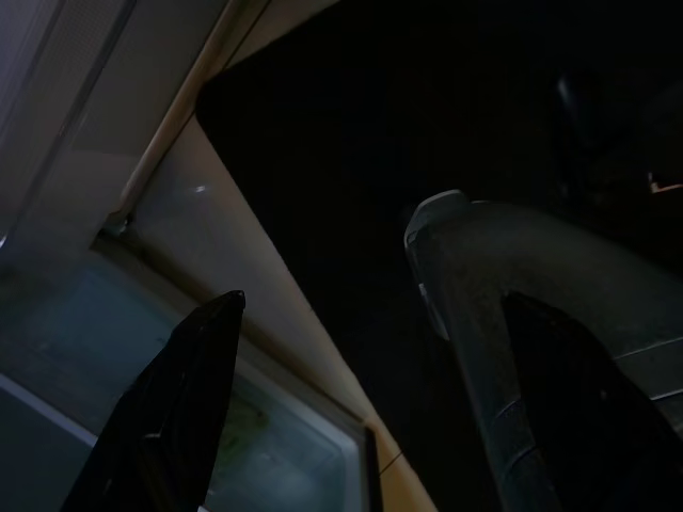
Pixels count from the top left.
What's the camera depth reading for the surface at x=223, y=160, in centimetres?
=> Relative to the camera, the surface at x=223, y=160 sits at a depth of 62.9 centimeters.
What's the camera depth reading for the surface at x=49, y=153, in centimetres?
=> Relative to the camera, the surface at x=49, y=153 sits at a depth of 34.7 centimeters.
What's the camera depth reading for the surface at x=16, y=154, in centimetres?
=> Relative to the camera, the surface at x=16, y=154 sits at a depth of 31.6 centimeters.
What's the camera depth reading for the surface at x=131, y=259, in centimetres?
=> Relative to the camera, the surface at x=131, y=259 sits at a depth of 59.3 centimeters.
